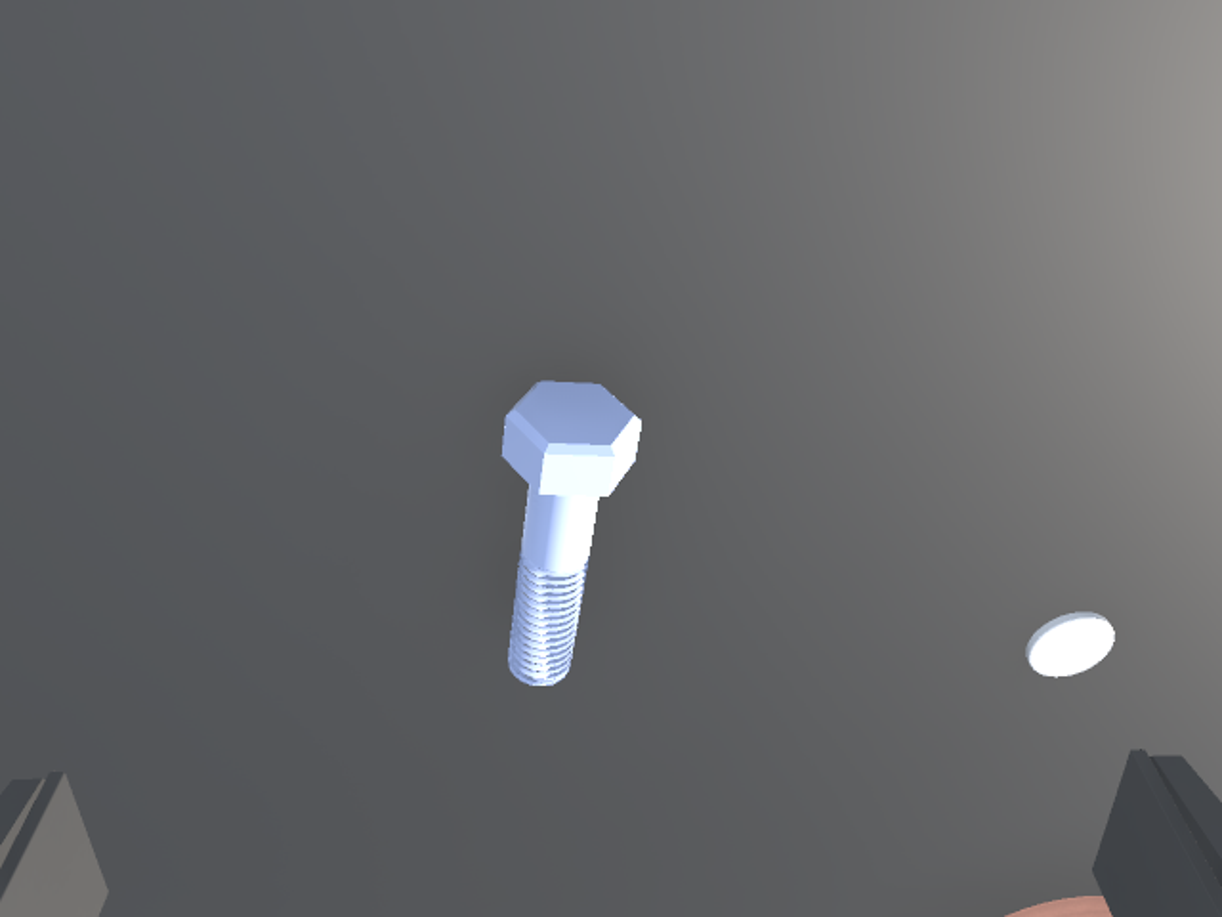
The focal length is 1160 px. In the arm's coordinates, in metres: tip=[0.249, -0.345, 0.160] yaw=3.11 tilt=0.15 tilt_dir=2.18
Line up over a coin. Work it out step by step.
Coin: at (1070, 644)
Spot straight below the gripper: (537, 287)
Error right in the image ≈ 0.107 m
Error up in the image ≈ -0.093 m
Image right, in the arm's axes = (cos(yaw), sin(yaw)) = (cos(3.11), sin(3.11)) = (-1.000, 0.032)
Image up, in the arm's axes = (-sin(yaw), cos(yaw)) = (-0.032, -1.000)
Move = error right × image right + error up × image up = 0.107 × (-1.000, 0.032) + (-0.093) × (-0.032, -1.000) = (-0.104, 0.096) m
New position = tip + move = (0.249, -0.345) + (-0.104, 0.096) = (0.145, -0.249) m
Distance to move = √((-0.104)² + 0.096²) = 0.142 m
Lined up before moving (within 0.02 m)? 0.142 ≥ 0.02, so no
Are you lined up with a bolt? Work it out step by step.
Bolt: at (566, 478)
Spot straight below the gripper: (537, 287)
Error right in the image ≈ 0.002 m
Error up in the image ≈ -0.023 m
Image right, in the arm's axes = (cos(yaw), sin(yaw)) = (cos(3.11), sin(3.11)) = (-1.000, 0.032)
Image up, in the arm's axes = (-sin(yaw), cos(yaw)) = (-0.032, -1.000)
Move = error right × image right + error up × image up = 0.002 × (-1.000, 0.032) + (-0.023) × (-0.032, -1.000) = (-0.001, 0.023) m
New position = tip + move = (0.249, -0.345) + (-0.001, 0.023) = (0.248, -0.322) m
Distance to move = √((-0.001)² + 0.023²) = 0.023 m
Lined up (within 0.02 m)? 0.023 ≥ 0.02, so no
